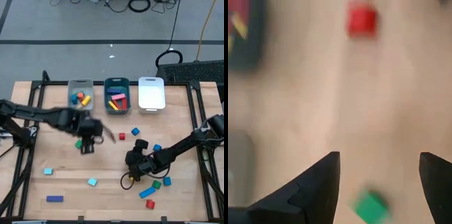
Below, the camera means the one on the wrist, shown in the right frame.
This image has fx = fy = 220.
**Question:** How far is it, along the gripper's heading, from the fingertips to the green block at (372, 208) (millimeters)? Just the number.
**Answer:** 118

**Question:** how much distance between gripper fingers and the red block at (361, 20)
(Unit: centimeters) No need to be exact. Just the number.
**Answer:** 21

